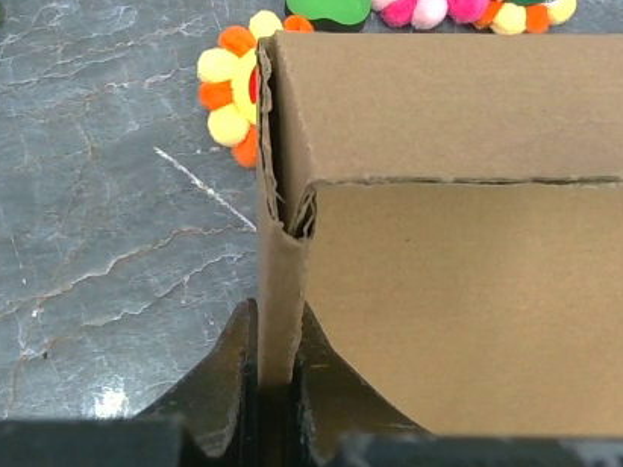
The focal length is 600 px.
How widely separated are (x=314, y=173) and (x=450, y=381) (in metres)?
0.138

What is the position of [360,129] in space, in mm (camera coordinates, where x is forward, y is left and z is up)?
(89, -7, 15)

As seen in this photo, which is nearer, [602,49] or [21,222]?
[602,49]

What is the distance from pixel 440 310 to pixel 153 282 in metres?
0.127

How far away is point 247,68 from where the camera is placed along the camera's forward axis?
0.826 ft

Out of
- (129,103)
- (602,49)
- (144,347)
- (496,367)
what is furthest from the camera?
(129,103)

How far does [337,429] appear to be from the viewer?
0.075 m

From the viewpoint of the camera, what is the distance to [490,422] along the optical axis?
21.5 cm

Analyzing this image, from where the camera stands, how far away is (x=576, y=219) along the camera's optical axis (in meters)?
0.162

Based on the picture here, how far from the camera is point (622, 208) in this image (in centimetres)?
16.2

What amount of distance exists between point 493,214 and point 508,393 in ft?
0.262

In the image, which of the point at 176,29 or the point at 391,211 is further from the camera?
the point at 176,29

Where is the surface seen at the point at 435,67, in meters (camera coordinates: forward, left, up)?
(0.112, -0.023, 0.031)

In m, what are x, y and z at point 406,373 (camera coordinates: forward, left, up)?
(0.190, -0.030, -0.045)

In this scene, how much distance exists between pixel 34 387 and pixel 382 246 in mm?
160

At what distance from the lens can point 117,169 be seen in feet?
0.847

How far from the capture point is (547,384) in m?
0.206

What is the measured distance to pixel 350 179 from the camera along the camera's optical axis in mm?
79

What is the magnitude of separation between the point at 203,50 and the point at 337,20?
2.50 inches

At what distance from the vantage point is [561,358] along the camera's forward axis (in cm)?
19.8

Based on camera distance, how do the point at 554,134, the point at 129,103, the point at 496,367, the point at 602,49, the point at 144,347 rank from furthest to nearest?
the point at 129,103
the point at 144,347
the point at 496,367
the point at 602,49
the point at 554,134

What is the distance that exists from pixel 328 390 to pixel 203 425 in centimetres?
2.2

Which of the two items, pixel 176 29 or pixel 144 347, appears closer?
pixel 144 347
